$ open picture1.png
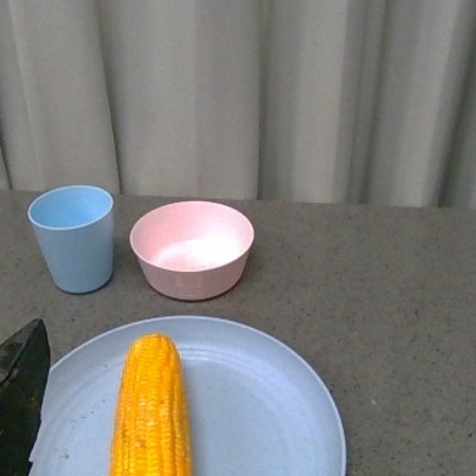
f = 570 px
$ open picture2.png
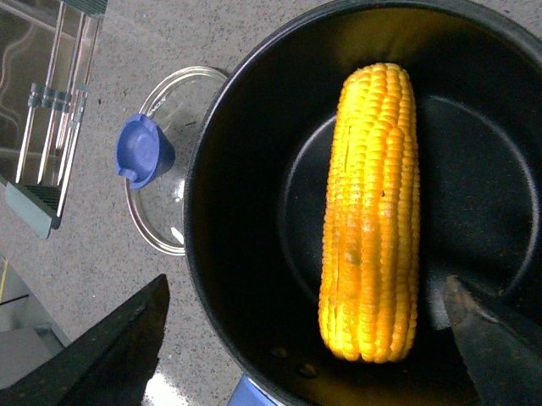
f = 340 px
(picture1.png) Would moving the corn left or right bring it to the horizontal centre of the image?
Right
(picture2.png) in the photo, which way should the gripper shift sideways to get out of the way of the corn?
Left
